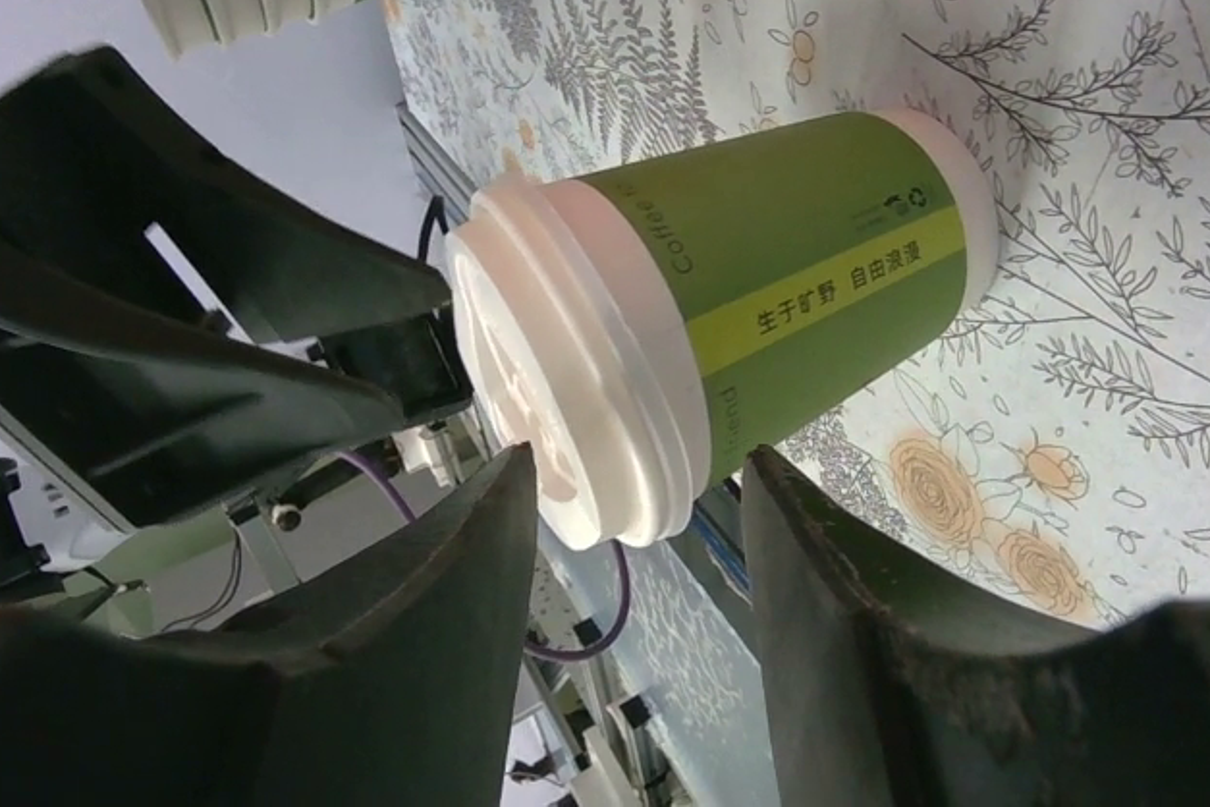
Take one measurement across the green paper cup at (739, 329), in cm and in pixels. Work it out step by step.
Physical span: about 13.1 cm
Opposite edges: (474, 382), (991, 280)
Span in the image = sqrt((991 - 474)^2 + (382 - 280)^2) = 527 px
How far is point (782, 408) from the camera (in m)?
0.175
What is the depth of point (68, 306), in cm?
19.3
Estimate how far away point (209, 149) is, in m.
0.247
